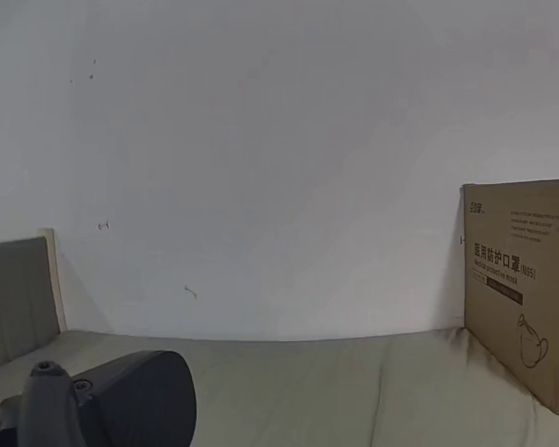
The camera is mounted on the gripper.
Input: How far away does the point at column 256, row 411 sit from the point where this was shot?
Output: Around 736 millimeters.
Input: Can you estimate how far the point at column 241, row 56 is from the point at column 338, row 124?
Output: approx 411 millimeters
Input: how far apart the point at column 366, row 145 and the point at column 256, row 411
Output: Estimated: 828 millimeters.
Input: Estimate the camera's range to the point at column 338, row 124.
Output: About 1097 millimeters.
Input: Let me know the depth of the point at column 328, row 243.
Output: Approximately 1127 millimeters.
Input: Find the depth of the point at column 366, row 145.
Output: Roughly 1090 millimeters from the viewpoint.
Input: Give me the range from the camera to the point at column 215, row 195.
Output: Somewhere near 1164 millimeters.
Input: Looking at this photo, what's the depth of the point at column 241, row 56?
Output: I'd say 1124 millimeters.
